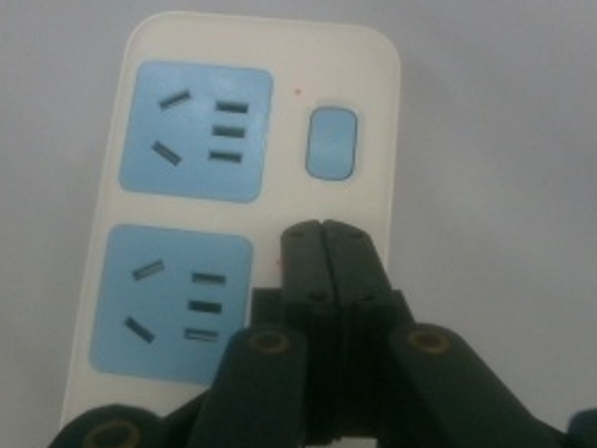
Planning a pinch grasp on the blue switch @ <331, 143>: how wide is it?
0.5 inches.
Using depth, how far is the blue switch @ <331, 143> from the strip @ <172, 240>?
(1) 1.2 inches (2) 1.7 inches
(2)
